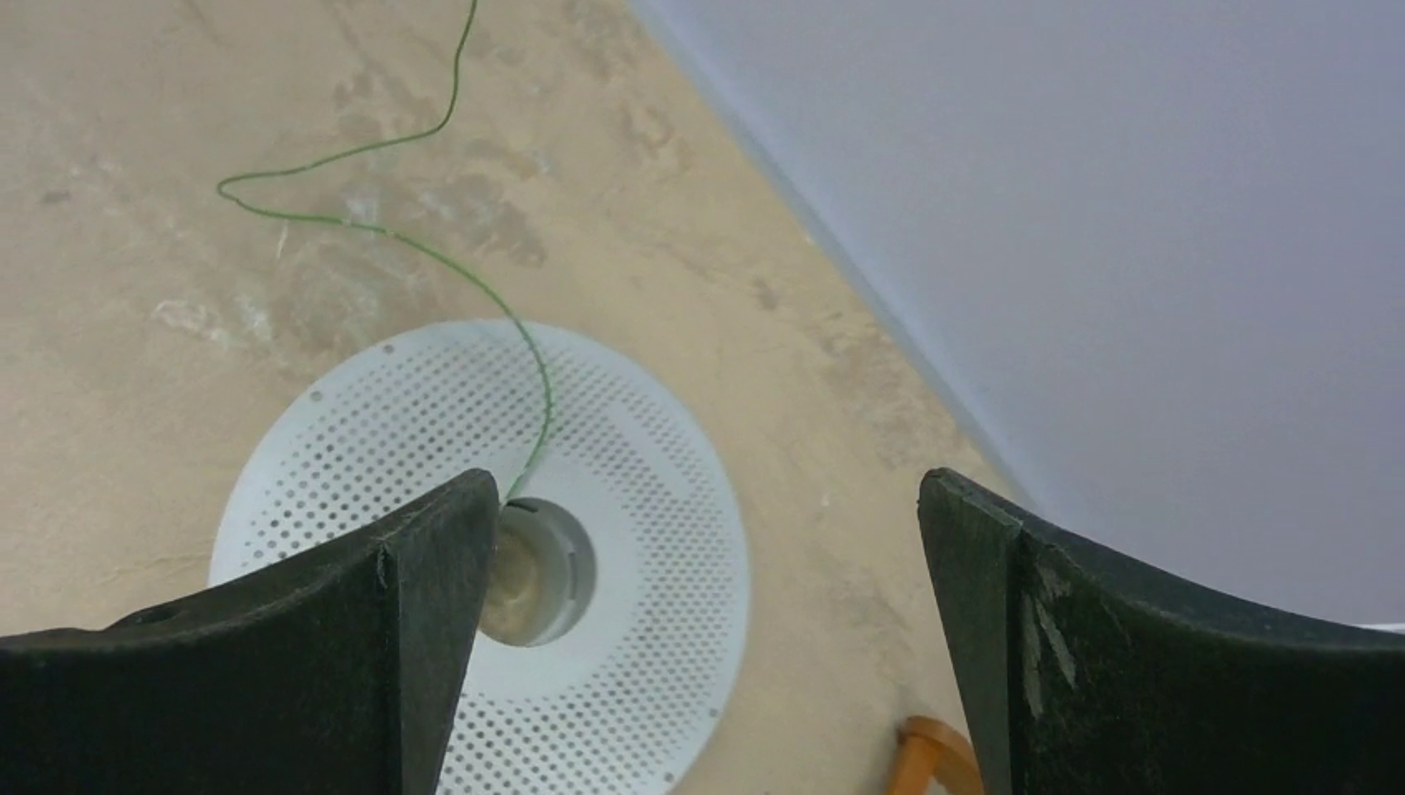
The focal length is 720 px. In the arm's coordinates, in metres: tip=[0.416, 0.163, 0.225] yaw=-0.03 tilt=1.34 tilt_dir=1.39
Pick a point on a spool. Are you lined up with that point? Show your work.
Spool: pixel (612, 625)
Going straight down, the gripper lands at: (455, 602)
Offset right in the image ≈ 0.045 m
Offset up in the image ≈ -0.013 m
Image right, in the arm's axes = (cos(yaw), sin(yaw)) = (cos(-0.03), sin(-0.03)) = (1.000, -0.030)
Image up, in the arm's axes = (-sin(yaw), cos(yaw)) = (0.030, 1.000)
Move = offset right × image right + offset up × image up = 0.045 × (1.000, -0.030) + (-0.013) × (0.030, 1.000) = (0.045, -0.014) m
Goal = tip + move = (0.416, 0.163) + (0.045, -0.014) = (0.461, 0.149) m
Distance to move = √(0.045² + (-0.014)²) = 0.047 m
Lined up (within 0.02 m)? 0.047 ≥ 0.02, so no
